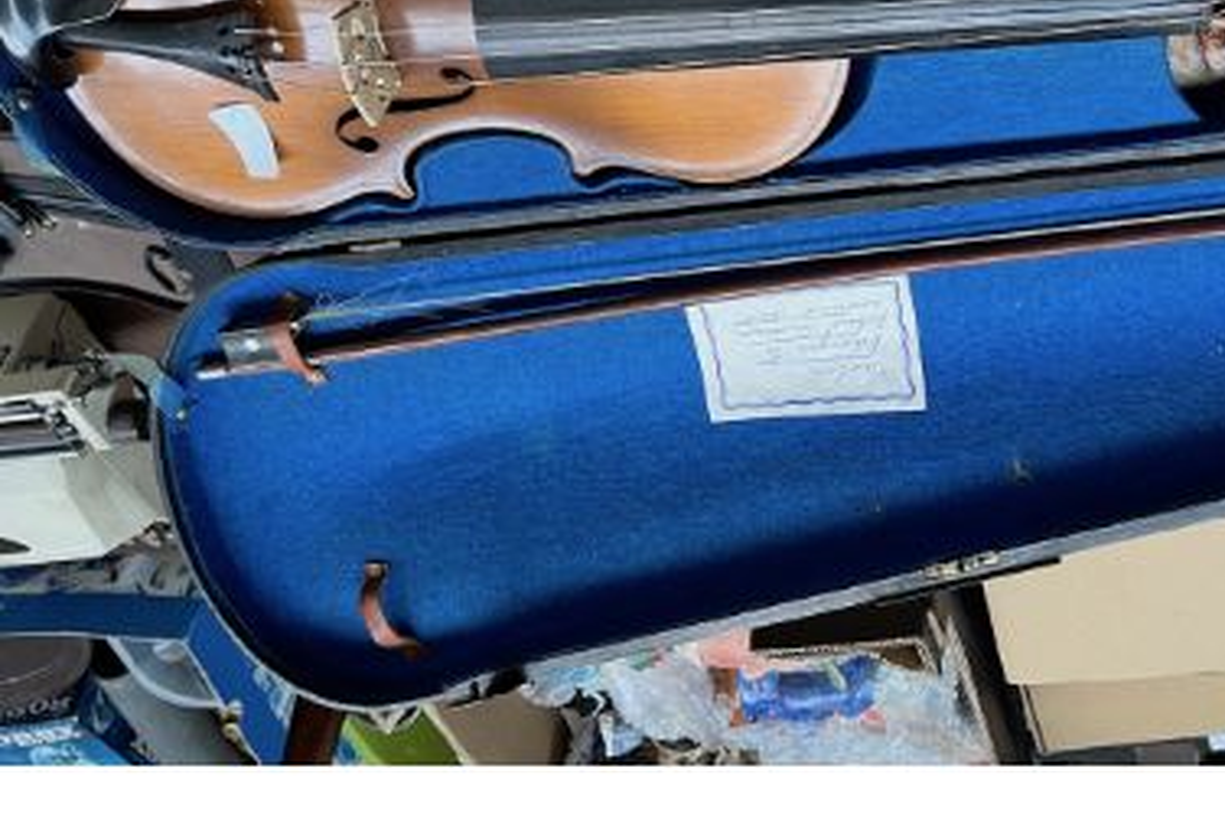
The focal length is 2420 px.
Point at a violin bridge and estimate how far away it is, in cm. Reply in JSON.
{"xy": [366, 60], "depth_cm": 92.4}
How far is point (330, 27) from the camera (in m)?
0.927
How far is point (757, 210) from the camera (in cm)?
97.5
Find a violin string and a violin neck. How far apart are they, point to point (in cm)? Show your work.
Violin string: pixel (982, 37), depth ≈ 88.0 cm
Violin neck: pixel (806, 21), depth ≈ 87.6 cm
Difference across the image ≈ 6.4 cm
Depth difference = 88.0 - 87.6 = 0.4 cm
Total distance = √(difference across the image² + depth difference²) = √(6.4² + 0.4²) = 6.4 cm
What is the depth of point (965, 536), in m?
1.062
